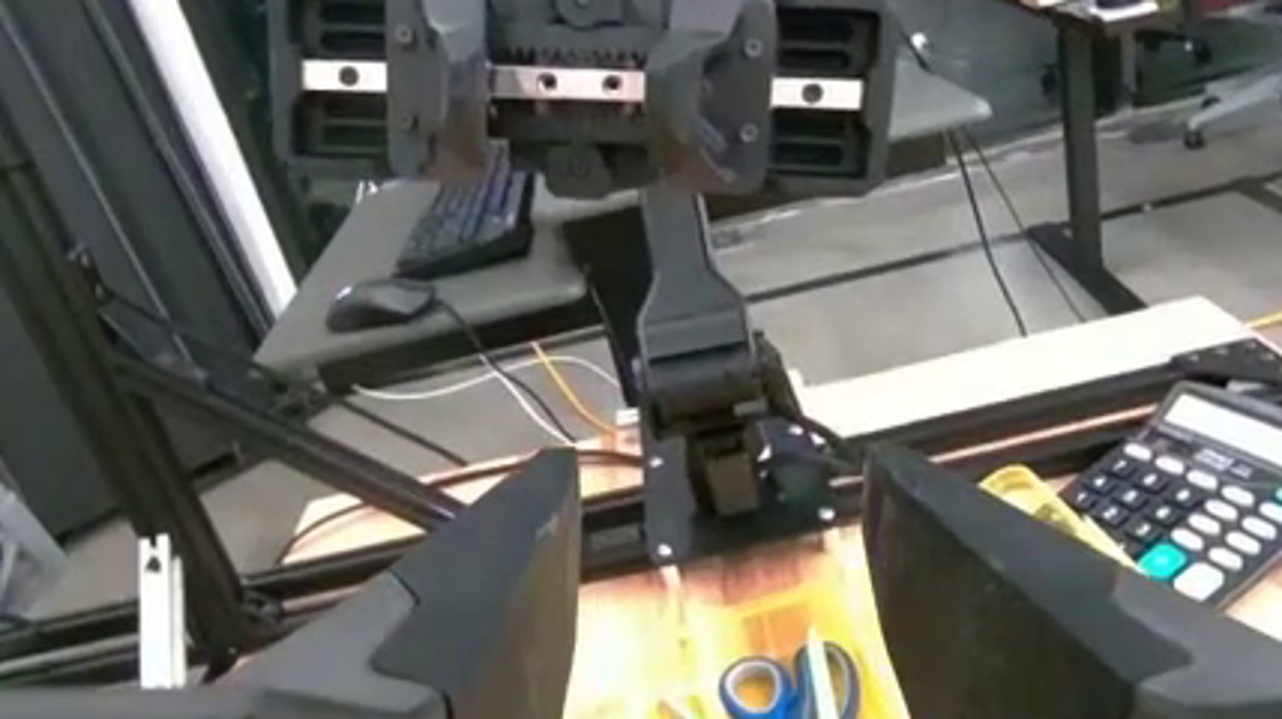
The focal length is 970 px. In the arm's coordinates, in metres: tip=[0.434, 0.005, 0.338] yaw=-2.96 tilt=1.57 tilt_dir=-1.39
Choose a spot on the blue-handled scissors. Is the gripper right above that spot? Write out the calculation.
Blue-handled scissors: pixel (765, 693)
Going straight down, the gripper lands: below the image
Error right in the image ~ -0.015 m
Error up in the image ~ 0.314 m
Image right, in the arm's axes = (cos(yaw), sin(yaw)) = (cos(-2.96), sin(-2.96)) = (-0.984, -0.181)
Image up, in the arm's axes = (-sin(yaw), cos(yaw)) = (0.181, -0.984)
Move = error right * image right + error up * image up = -0.015 * (-0.984, -0.181) + 0.314 * (0.181, -0.984) = (0.072, -0.306) m
Target = tip + move = (0.434, 0.005) + (0.072, -0.306) = (0.506, -0.301) m
Distance to move = sqrt(0.072**2 + (-0.306)**2) = 0.314 m
Lined up (within 0.02 m)? 0.314 >= 0.02, so no
